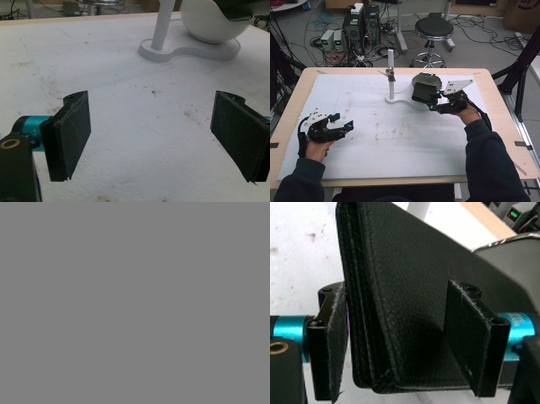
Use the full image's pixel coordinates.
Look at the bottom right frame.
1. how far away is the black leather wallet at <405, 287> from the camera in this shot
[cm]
roughly 12.1cm
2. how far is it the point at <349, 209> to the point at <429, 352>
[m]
roughly 0.077m
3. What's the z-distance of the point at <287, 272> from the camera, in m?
roughly 0.263m
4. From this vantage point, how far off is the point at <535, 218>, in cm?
roughly 149.7cm
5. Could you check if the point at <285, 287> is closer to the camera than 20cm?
no
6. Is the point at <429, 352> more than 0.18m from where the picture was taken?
no
